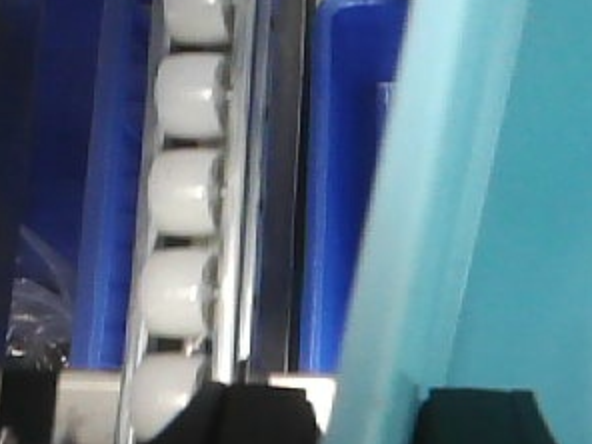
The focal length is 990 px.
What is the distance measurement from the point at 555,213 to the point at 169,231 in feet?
0.692

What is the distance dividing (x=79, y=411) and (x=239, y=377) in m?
0.073

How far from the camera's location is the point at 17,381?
1.171 feet

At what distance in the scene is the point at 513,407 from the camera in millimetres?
105

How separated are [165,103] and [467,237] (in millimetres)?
247

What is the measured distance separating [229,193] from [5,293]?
85 millimetres

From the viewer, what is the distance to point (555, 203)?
169mm

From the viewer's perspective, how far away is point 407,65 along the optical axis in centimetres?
10.9

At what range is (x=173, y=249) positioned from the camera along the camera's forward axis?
35.6 cm

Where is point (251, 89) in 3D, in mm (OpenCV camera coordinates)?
(-17, -51, 378)

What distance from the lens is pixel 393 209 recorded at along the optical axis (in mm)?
111

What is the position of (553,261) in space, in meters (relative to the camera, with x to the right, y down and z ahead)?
(0.043, 0.006, 0.163)

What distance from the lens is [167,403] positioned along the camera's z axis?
0.315 metres

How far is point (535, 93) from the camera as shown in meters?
0.183

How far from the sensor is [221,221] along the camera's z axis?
35.6 centimetres

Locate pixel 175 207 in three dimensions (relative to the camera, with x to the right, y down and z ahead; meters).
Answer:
(-0.043, -0.005, 0.355)

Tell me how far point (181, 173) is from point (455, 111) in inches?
10.19

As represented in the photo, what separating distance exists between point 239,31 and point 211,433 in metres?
0.298
